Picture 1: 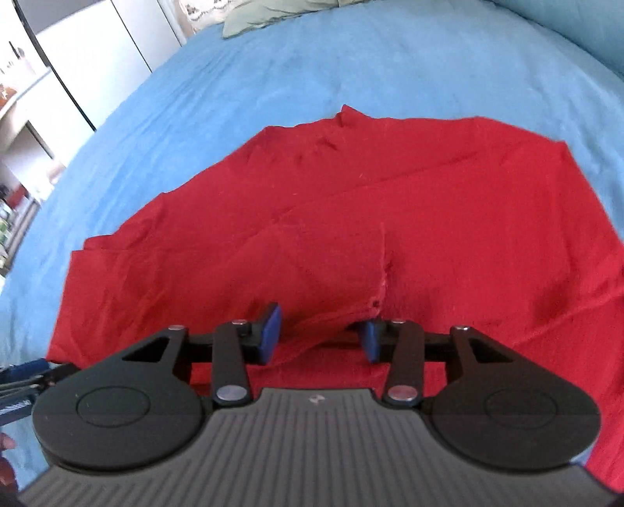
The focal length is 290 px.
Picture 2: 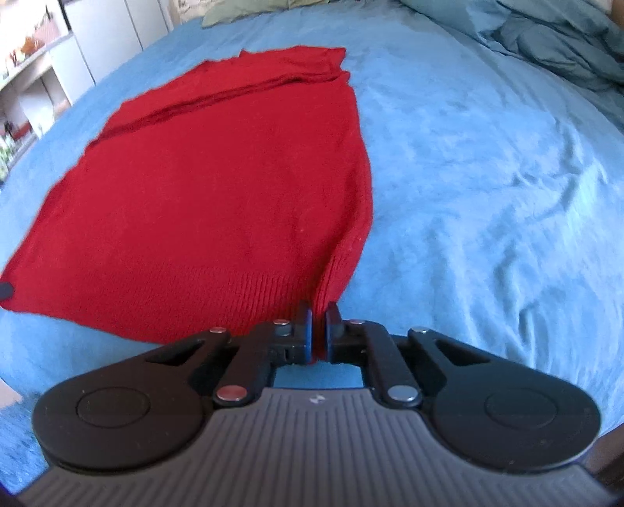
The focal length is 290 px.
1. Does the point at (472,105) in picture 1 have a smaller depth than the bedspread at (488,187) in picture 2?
No.
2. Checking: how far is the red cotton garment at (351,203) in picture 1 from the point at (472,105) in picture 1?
0.178 metres.
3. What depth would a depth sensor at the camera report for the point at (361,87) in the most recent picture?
0.317 metres.
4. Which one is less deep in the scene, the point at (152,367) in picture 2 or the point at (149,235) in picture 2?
The point at (152,367) in picture 2.
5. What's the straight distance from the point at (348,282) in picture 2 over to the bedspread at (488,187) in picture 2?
0.132 metres.
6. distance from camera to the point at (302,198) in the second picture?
0.191 metres.
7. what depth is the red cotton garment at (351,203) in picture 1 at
0.177 metres.
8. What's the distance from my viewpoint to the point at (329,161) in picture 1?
0.205 metres.
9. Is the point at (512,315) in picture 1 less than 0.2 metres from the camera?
Yes.
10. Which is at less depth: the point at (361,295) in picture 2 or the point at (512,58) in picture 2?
The point at (361,295) in picture 2.
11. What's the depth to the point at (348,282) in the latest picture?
0.154 metres.
